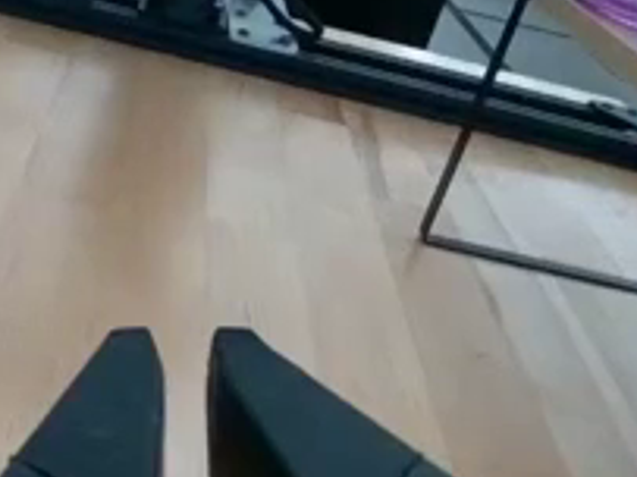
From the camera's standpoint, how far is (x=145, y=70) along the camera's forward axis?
68.7 centimetres

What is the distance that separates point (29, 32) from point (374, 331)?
36.7 centimetres

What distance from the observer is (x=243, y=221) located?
1.718 ft

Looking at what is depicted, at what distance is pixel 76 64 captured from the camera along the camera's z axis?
66.0cm

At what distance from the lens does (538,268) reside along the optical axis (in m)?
0.588

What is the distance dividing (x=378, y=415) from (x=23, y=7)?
0.451 meters

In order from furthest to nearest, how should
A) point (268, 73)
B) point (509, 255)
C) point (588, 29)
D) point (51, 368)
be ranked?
point (268, 73)
point (509, 255)
point (588, 29)
point (51, 368)

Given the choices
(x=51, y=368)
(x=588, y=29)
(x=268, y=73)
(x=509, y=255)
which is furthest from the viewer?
(x=268, y=73)

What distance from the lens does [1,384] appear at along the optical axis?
13.51 inches

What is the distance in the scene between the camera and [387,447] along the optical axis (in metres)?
0.080

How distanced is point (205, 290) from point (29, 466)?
379 mm

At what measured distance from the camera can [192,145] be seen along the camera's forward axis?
1.944 ft

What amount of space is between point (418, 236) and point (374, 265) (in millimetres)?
57

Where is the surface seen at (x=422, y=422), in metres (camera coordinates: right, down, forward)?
(0.037, 0.071, 0.417)

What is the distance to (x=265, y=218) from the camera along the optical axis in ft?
1.758

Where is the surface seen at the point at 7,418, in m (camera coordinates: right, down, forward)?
(-0.104, 0.061, 0.330)

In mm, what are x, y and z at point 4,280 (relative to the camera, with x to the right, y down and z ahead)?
(-128, 18, 402)

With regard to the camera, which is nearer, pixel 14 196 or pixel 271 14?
pixel 14 196

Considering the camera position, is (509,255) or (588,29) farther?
(509,255)

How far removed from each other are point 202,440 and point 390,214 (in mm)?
261

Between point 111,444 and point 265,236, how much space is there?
442 millimetres

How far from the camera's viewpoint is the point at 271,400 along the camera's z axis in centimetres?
8.7

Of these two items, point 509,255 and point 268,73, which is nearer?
point 509,255
